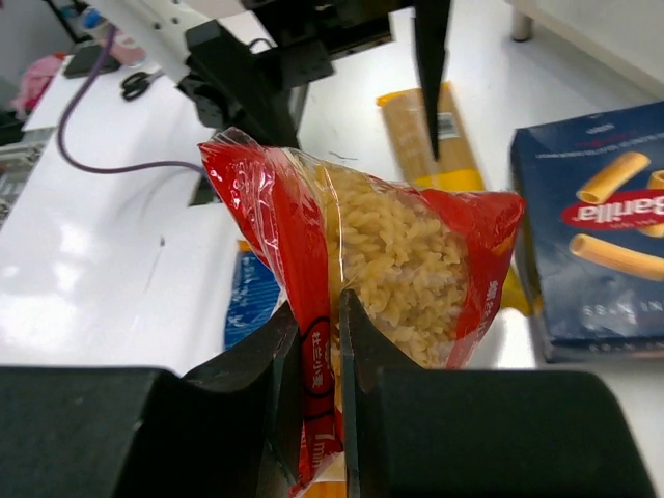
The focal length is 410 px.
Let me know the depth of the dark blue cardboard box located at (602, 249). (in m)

About 0.297 metres.

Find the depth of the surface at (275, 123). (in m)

About 0.253 metres.

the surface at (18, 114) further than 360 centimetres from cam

No.

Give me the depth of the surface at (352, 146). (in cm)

About 51.2 centimetres.

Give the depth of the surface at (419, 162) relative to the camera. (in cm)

About 43.3 centimetres.

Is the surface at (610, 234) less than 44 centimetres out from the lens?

Yes.

